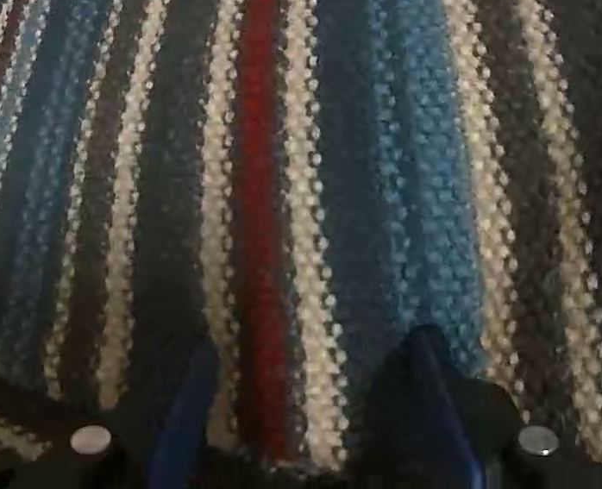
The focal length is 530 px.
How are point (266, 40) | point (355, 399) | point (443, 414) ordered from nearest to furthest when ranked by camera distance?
point (443, 414) → point (355, 399) → point (266, 40)

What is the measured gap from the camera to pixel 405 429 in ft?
0.35

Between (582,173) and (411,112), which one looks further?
(411,112)

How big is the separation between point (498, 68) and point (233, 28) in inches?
2.88

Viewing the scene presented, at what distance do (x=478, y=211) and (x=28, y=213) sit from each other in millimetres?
126

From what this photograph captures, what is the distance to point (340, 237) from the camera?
0.375ft

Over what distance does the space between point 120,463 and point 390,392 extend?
5.8cm

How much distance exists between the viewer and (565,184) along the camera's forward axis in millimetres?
97

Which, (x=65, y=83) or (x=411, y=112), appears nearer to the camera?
(x=411, y=112)

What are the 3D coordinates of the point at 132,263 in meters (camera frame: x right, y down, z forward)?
(-0.043, 0.005, 0.130)

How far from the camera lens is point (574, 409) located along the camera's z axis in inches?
3.37

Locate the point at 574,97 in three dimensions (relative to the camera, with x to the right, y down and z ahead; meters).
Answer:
(0.059, -0.031, 0.100)

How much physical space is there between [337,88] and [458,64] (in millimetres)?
30

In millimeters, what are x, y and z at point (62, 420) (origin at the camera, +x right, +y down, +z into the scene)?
(-67, 50, 133)

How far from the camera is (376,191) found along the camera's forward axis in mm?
114

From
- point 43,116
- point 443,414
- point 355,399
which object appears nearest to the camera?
point 443,414

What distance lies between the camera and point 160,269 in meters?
0.13

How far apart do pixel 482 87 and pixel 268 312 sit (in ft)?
0.23

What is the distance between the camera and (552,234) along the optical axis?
0.316ft

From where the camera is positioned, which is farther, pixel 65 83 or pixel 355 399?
pixel 65 83

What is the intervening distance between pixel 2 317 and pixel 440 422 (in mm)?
122

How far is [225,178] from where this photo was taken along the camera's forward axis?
12.7 centimetres

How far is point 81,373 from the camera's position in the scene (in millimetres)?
124
